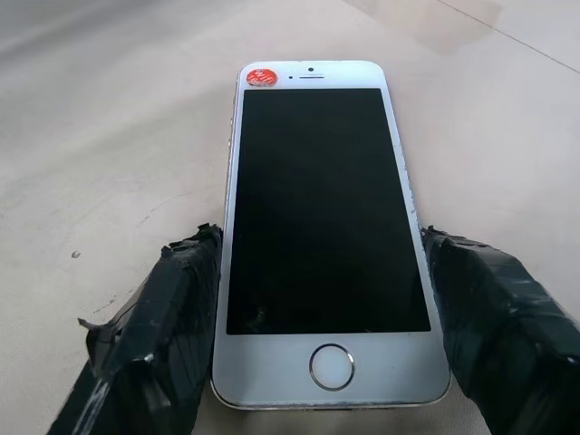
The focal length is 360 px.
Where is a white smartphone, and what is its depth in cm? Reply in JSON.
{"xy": [322, 208], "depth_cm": 10.6}
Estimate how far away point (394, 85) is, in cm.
14.1
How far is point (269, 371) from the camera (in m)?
0.08
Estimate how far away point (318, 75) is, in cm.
13.7
